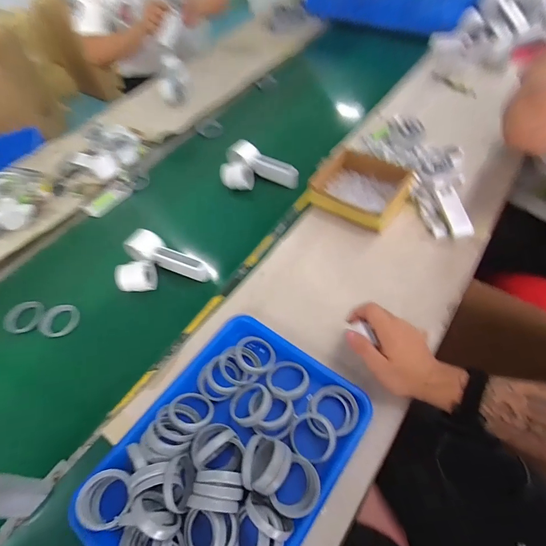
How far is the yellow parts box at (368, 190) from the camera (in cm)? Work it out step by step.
Edge pixels: (317, 170), (402, 207)
Real span ≈ 18.6 cm
Apparent span = sqrt((402 - 317)^2 + (207 - 170)^2) = 93 px
Focal length ≈ 330 px
Distance = focal length * real span / apparent span = 330 * 18.6 / 93 = 66.0 cm
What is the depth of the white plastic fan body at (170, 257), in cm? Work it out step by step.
Edge pixels: (124, 243), (218, 275)
Real span ≈ 18.4 cm
Apparent span = sqrt((218 - 124)^2 + (275 - 243)^2) = 99 px
Distance = focal length * real span / apparent span = 330 * 18.4 / 99 = 61.3 cm
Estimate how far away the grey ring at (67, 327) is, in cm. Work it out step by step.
Edge pixels: (40, 321), (79, 321)
Real span ≈ 7.0 cm
Apparent span = 79 - 40 = 39 px
Distance = focal length * real span / apparent span = 330 * 7.0 / 39 = 59.2 cm
